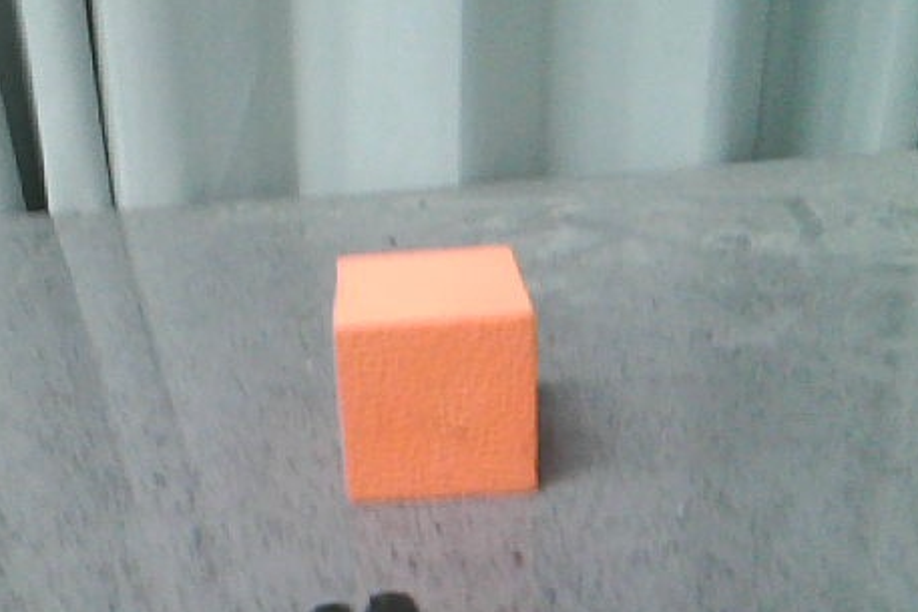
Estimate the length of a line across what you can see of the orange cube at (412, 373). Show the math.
Real size ≈ 5.8 cm
Opposite edges: (339, 378), (537, 366)
Size in the image = √((537 − 339)² + (378 − 366)²) = 198 px
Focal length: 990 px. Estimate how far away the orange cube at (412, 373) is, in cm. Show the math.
Distance from the camera = focal length × real size / size in the image = 990 × 5.8 / 198 = 29.0 cm
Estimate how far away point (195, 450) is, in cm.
35.0
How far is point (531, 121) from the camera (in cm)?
64.5
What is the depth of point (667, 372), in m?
0.38
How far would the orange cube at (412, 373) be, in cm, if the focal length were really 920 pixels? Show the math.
Distance from the camera = focal length × real size / size in the image = 920 × 5.8 / 198 = 26.9 cm
